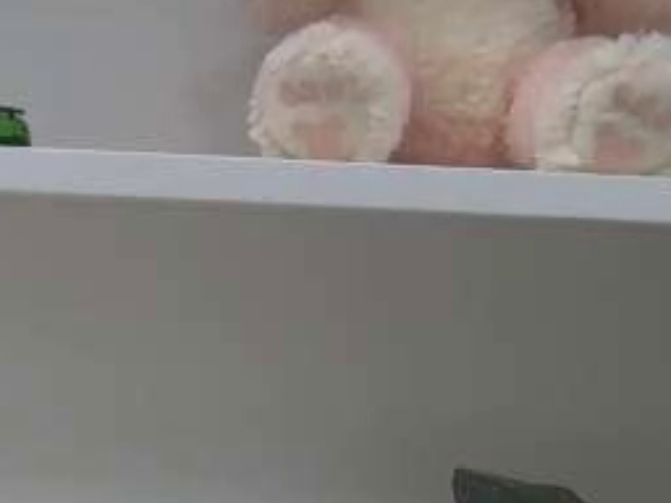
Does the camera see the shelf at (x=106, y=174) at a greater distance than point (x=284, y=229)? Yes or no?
no
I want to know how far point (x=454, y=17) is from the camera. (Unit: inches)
20.4
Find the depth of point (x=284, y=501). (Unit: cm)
66.0
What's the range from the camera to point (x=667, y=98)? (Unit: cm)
44.7
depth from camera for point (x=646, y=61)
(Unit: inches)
17.5
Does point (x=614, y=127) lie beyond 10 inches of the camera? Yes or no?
yes
